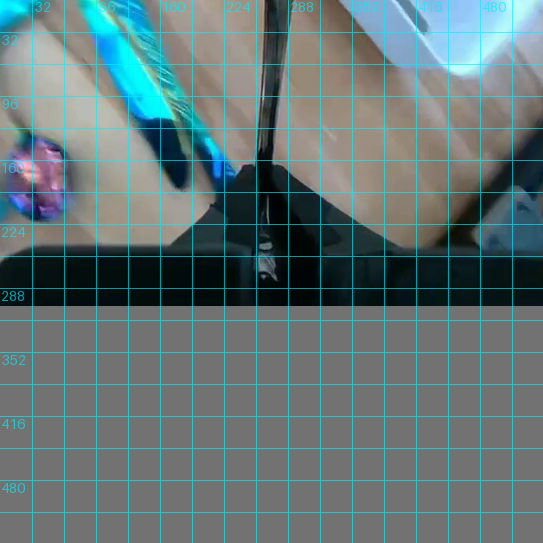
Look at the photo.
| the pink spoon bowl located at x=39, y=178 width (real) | 3.0 cm |
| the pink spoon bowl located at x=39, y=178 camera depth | 15.6 cm |
